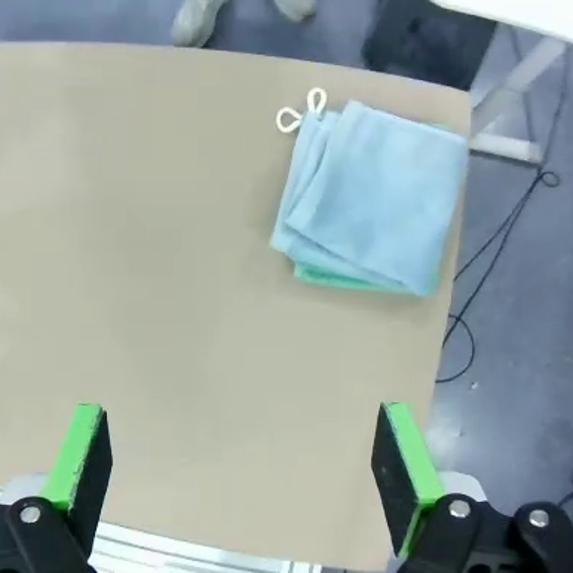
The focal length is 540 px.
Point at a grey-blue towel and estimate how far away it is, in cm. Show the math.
Location: (377, 189)
Endpoints: (347, 287), (392, 114)
Span in the image = sqrt((392 - 347)^2 + (287 - 114)^2) = 179 px
Actual span ≈ 20.2 cm
Depth = focal length * actual span / span in the image = 540 * 20.2 / 179 = 60.9 cm
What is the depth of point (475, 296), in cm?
142.4
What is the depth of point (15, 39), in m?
1.62
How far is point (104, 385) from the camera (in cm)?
63.2
